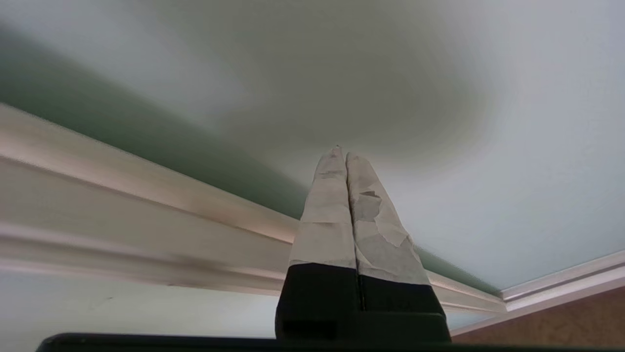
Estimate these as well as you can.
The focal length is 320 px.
In this picture, how far from the camera is the spot at pixel (593,292) (centimetres)?
=> roughly 62.7 cm
What's the camera depth reading for the spot at pixel (518,320) (centimetres)?
=> roughly 69.9 cm
what is distance of the spot at pixel (580,328) to the camera
[centimetres]
=> roughly 65.9 cm
